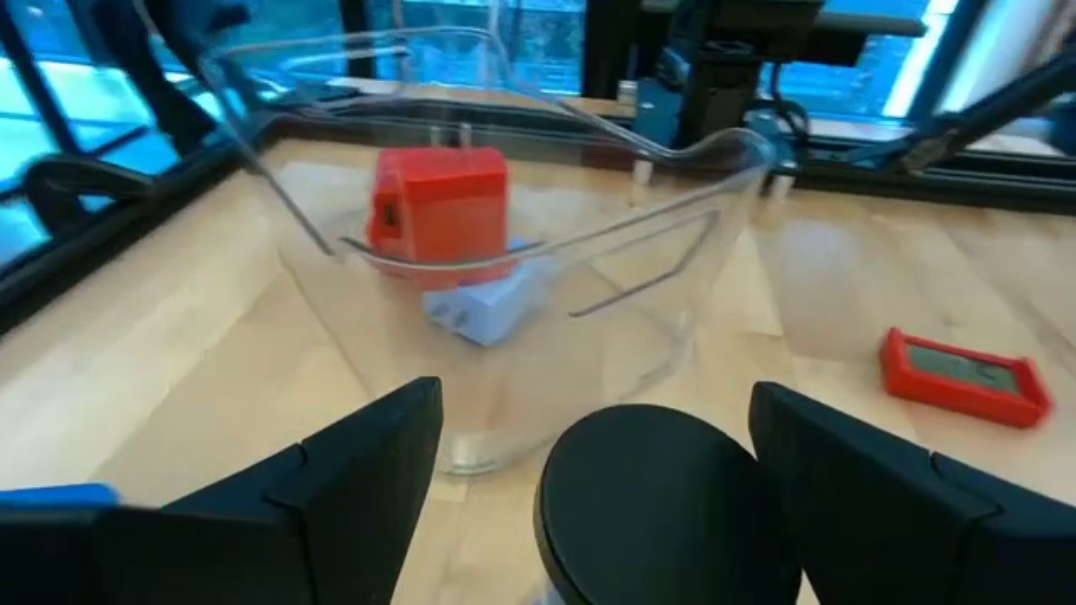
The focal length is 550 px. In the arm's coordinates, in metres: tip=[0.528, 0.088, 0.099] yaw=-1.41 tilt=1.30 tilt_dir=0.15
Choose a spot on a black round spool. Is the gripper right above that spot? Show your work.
Black round spool: pixel (648, 494)
Where the gripper would land: (592, 405)
Offset right in the image: about 0.009 m
Offset up in the image: about -0.020 m
Image right, in the arm's axes = (cos(yaw), sin(yaw)) = (cos(-1.41), sin(-1.41)) = (0.160, -0.987)
Image up, in the arm's axes = (-sin(yaw), cos(yaw)) = (0.987, 0.160)
Move = offset right * image right + offset up * image up = 0.009 * (0.160, -0.987) + (-0.020) * (0.987, 0.160) = (-0.018, -0.012) m
New position = tip + move = (0.528, 0.088) + (-0.018, -0.012) = (0.510, 0.076) m
Length of the move = sqrt((-0.018)^2 + (-0.012)^2) = 0.022 m
Lined up (within 0.02 m)? 0.022 >= 0.02, so no
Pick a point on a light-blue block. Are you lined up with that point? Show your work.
Light-blue block: pixel (479, 306)
Where the gripper would land: (592, 405)
Offset right in the image: about -0.037 m
Offset up in the image: about 0.134 m
Image right, in the arm's axes = (cos(yaw), sin(yaw)) = (cos(-1.41), sin(-1.41)) = (0.160, -0.987)
Image up, in the arm's axes = (-sin(yaw), cos(yaw)) = (0.987, 0.160)
Move = offset right * image right + offset up * image up = -0.037 * (0.160, -0.987) + 0.134 * (0.987, 0.160) = (0.126, 0.058) m
New position = tip + move = (0.528, 0.088) + (0.126, 0.058) = (0.654, 0.146) m
Length of the move = sqrt(0.126^2 + 0.058^2) = 0.139 m
Lined up (within 0.02 m)? 0.139 >= 0.02, so no
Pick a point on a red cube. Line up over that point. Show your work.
Red cube: pixel (441, 205)
Where the gripper would land: (592, 405)
Offset right in the image: about -0.053 m
Offset up in the image: about 0.136 m
Image right, in the arm's axes = (cos(yaw), sin(yaw)) = (cos(-1.41), sin(-1.41)) = (0.160, -0.987)
Image up, in the arm's axes = (-sin(yaw), cos(yaw)) = (0.987, 0.160)
Move = offset right * image right + offset up * image up = -0.053 * (0.160, -0.987) + 0.136 * (0.987, 0.160) = (0.126, 0.074) m
New position = tip + move = (0.528, 0.088) + (0.126, 0.074) = (0.654, 0.162) m
Length of the move = sqrt(0.126^2 + 0.074^2) = 0.146 m
Already lined up (within 0.02 m)? 0.146 >= 0.02, so no
